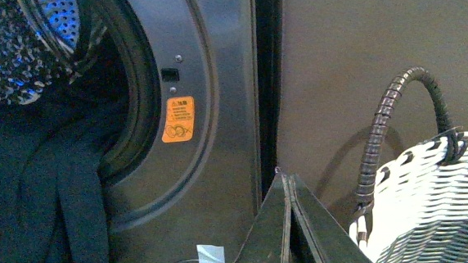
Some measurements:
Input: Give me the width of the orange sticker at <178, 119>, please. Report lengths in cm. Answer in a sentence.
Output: To grasp the orange sticker at <178, 119>, the gripper must open about 3.4 centimeters.
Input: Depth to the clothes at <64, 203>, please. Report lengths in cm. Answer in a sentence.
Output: Seen from the camera, the clothes at <64, 203> lies at a depth of 43.2 centimeters.
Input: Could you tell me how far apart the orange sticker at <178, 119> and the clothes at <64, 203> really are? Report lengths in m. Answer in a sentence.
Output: The distance separating the orange sticker at <178, 119> and the clothes at <64, 203> is roughly 0.212 meters.
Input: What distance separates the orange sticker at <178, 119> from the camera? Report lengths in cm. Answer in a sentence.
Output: In camera coordinates, the orange sticker at <178, 119> has a depth of 37.3 centimeters.
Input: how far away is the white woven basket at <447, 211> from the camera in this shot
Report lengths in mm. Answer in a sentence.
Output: Seen from the camera, the white woven basket at <447, 211> lies at a depth of 360 millimeters.
